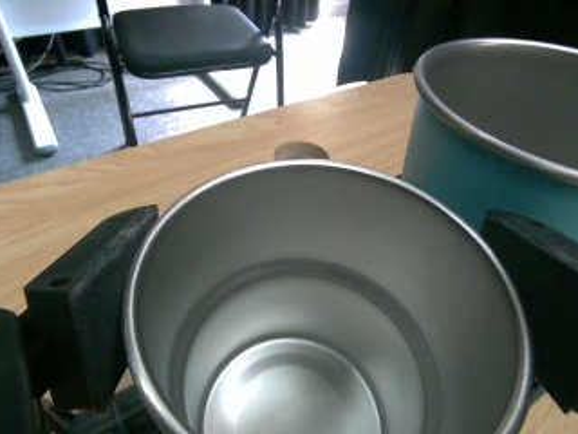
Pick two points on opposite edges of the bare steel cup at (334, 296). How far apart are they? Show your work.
Actual size ≈ 6.9 cm
Endpoints: (127, 296), (515, 296)
Apparent size = 515 − 127 = 388 px
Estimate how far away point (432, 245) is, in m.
0.089
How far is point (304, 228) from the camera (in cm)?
10.2
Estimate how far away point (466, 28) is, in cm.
134.7
